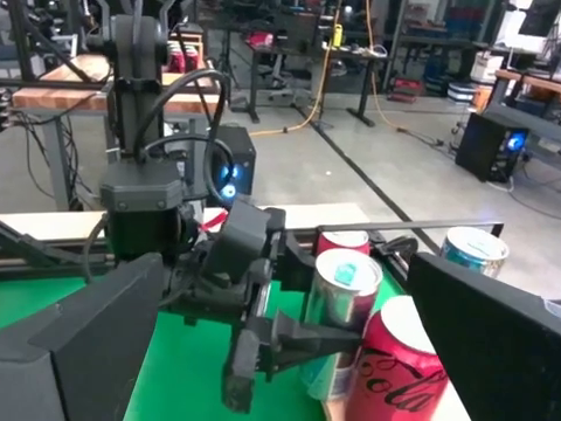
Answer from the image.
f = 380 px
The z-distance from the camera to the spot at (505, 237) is 250 centimeters.
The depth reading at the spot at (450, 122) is 482 centimeters.
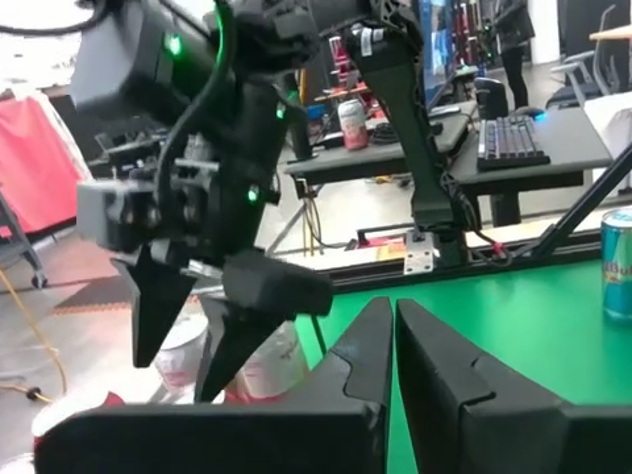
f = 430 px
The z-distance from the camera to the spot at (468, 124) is 115 centimeters.
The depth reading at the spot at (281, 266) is 23 centimeters.
